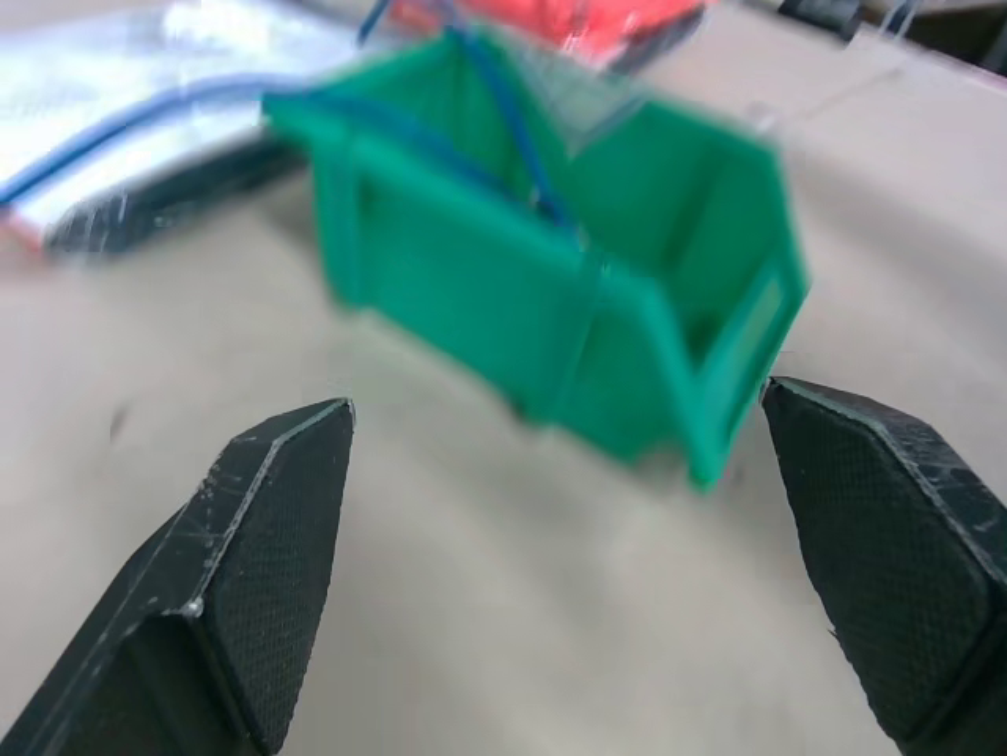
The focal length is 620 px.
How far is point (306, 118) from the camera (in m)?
0.198
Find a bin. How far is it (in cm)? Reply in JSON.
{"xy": [631, 331], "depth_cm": 17.2}
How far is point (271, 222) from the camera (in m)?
0.280
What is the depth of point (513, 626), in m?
0.169
